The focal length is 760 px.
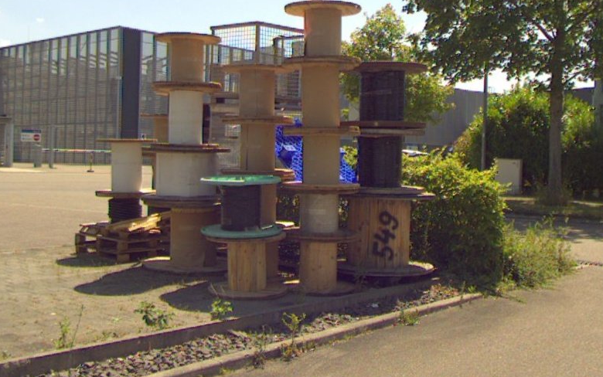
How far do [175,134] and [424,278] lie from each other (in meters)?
3.17

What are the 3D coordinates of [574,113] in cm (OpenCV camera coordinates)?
(850, -225, 2403)

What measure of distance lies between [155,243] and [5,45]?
5628 cm

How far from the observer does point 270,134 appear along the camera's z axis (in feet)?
29.1

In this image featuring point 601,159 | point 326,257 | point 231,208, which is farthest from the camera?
point 601,159

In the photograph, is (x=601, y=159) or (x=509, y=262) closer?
(x=509, y=262)

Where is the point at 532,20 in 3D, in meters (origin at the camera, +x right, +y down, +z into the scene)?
(6.04, -4.26, 20.07)

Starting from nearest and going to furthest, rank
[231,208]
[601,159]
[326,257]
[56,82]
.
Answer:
[231,208], [326,257], [601,159], [56,82]

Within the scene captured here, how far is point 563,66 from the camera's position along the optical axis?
1965 centimetres

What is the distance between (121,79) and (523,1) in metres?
36.6

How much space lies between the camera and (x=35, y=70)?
5696 cm

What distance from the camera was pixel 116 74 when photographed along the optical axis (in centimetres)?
5045

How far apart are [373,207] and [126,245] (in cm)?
313

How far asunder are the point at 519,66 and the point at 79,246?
16.6 m

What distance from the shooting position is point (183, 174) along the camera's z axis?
853 centimetres

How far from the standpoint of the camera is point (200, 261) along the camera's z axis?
8777mm

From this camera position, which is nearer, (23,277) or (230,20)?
(23,277)

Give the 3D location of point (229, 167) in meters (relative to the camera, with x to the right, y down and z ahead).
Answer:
(-0.77, -0.22, 8.00)

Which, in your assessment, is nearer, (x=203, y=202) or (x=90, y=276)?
(x=90, y=276)

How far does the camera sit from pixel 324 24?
7609 millimetres

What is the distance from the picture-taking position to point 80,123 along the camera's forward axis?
175 ft

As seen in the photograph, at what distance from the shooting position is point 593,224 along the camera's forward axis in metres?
15.5

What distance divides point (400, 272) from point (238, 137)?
2234 mm
